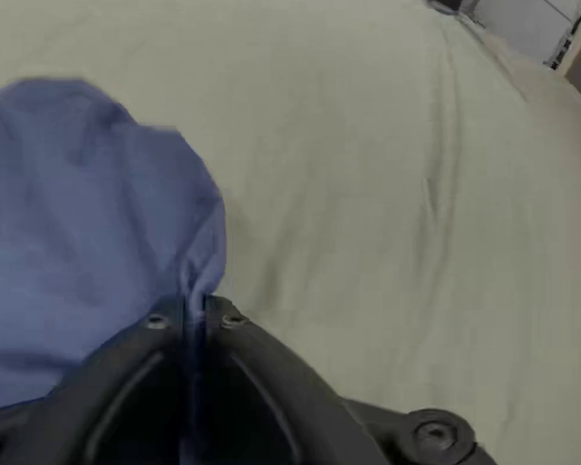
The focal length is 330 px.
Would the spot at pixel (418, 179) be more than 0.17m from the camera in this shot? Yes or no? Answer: yes
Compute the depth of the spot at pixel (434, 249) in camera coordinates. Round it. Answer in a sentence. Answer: From the viewpoint of this photo, the spot at pixel (434, 249) is 0.20m away.
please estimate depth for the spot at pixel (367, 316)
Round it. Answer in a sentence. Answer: The spot at pixel (367, 316) sits 0.17m from the camera.
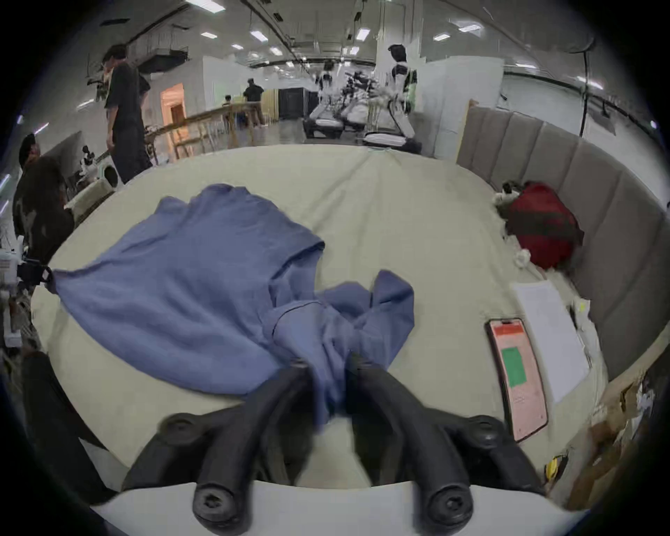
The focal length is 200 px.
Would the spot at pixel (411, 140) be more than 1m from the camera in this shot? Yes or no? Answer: yes
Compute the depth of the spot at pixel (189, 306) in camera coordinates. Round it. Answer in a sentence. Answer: From the viewpoint of this photo, the spot at pixel (189, 306) is 0.15m away.
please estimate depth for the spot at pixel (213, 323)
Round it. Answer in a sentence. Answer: The spot at pixel (213, 323) sits 0.15m from the camera.
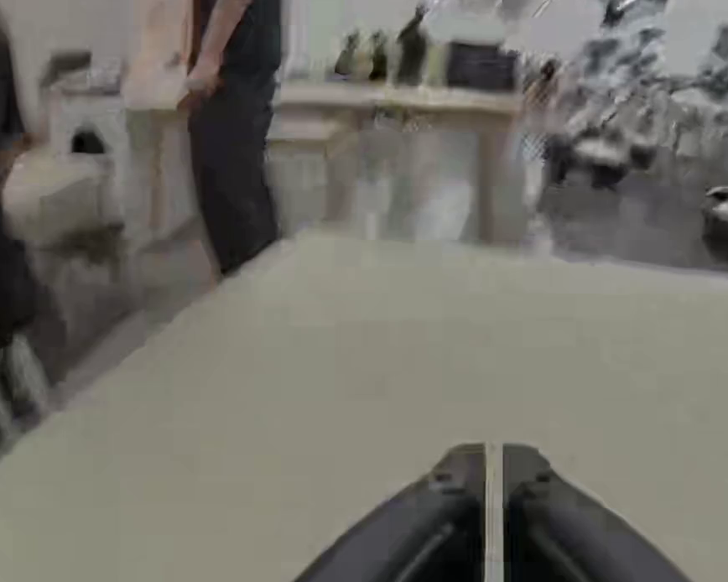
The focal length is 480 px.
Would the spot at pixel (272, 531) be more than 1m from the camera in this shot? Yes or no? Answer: no
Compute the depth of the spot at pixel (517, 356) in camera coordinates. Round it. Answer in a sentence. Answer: From the viewpoint of this photo, the spot at pixel (517, 356) is 0.74m away.
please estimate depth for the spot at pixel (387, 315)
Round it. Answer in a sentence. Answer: The spot at pixel (387, 315) sits 0.89m from the camera.
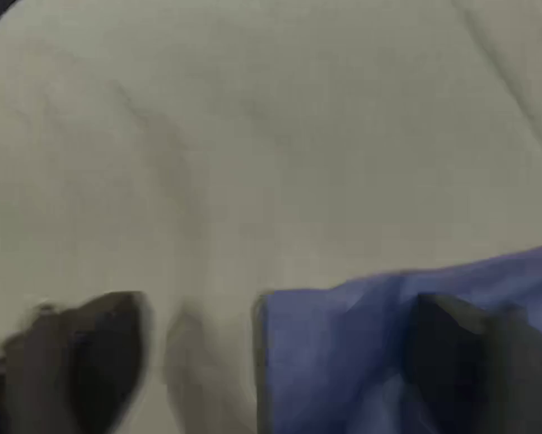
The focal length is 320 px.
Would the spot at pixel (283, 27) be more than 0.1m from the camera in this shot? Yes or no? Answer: yes
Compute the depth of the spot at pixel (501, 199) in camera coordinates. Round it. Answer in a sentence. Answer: From the viewpoint of this photo, the spot at pixel (501, 199) is 0.12m away.
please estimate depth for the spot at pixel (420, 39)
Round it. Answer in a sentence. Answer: The spot at pixel (420, 39) sits 0.17m from the camera.
